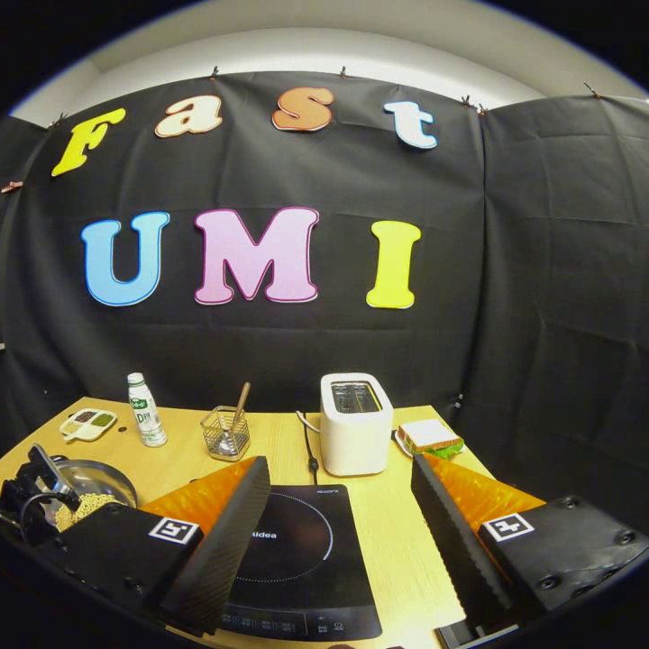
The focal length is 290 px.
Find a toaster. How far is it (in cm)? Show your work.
Location: (354, 424)
Edges: (319, 424), (392, 424)
Apparent span = 392 − 319 = 73 px
Actual span ≈ 13.0 cm
Depth = focal length × actual span ÷ apparent span = 290 × 13.0 ÷ 73 = 51.6 cm
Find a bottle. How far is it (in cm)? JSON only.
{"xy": [146, 411], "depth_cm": 53.0}
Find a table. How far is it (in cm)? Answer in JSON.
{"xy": [383, 523], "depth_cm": 37.0}
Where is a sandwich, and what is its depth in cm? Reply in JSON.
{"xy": [430, 436], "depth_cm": 56.6}
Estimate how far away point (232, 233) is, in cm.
78.3
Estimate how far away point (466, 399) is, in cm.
105.6
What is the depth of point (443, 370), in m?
1.027
